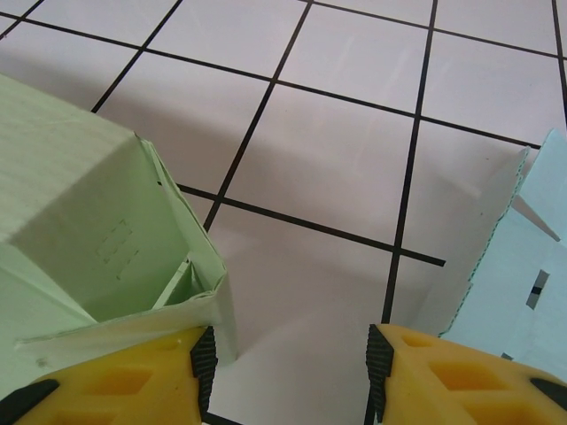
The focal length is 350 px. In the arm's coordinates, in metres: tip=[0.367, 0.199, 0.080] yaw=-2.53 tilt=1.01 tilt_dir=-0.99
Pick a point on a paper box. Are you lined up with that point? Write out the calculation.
Paper box: at (497, 301)
Where the gripper would land if lowered vertically: (283, 377)
Offset right in the image ≈ 0.099 m
Offset up in the image ≈ 0.030 m
Image right, in the arm's axes = (cos(yaw), sin(yaw)) = (cos(-2.53), sin(-2.53)) = (-0.819, -0.574)
Image up, in the arm's axes = (-sin(yaw), cos(yaw)) = (0.574, -0.819)
Move = offset right · image right + offset up · image up = 0.099 · (-0.819, -0.574) + 0.030 · (0.574, -0.819) = (-0.064, -0.081) m
New position = tip + move = (0.367, 0.199) + (-0.064, -0.081) = (0.303, 0.118) m
Distance to move = √((-0.064)² + (-0.081)²) = 0.103 m
Lined up (within 0.02 m)? 0.103 ≥ 0.02, so no
